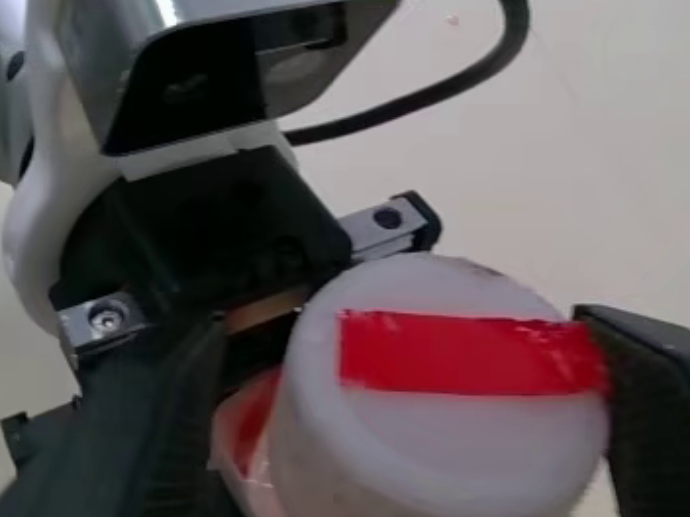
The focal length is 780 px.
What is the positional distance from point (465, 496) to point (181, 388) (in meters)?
0.032

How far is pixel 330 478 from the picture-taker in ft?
0.287

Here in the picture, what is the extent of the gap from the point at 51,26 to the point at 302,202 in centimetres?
5.3

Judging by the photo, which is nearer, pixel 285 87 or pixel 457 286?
pixel 457 286

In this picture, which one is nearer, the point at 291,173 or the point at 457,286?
the point at 457,286

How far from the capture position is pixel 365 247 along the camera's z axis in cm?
14.4

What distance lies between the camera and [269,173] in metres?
0.146

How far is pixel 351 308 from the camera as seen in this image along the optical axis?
0.095 m

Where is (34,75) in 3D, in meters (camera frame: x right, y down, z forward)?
(-0.051, -0.030, 0.125)

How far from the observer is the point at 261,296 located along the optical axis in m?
0.128

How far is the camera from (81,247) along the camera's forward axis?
14.5cm

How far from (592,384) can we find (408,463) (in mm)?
25

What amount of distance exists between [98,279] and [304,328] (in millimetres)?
61

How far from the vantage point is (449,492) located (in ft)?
0.269

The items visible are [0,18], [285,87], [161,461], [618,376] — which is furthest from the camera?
[0,18]

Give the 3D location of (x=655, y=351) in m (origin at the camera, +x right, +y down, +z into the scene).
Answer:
(0.033, 0.010, 0.083)

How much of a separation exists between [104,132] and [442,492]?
70 mm

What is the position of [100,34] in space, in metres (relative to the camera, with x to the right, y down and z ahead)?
(-0.031, -0.028, 0.097)

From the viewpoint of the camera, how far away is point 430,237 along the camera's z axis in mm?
155

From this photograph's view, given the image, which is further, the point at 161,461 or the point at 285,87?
the point at 285,87

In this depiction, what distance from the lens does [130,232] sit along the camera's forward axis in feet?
0.437

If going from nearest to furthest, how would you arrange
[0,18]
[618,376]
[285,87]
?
[618,376], [285,87], [0,18]

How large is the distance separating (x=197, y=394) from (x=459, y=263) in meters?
0.041
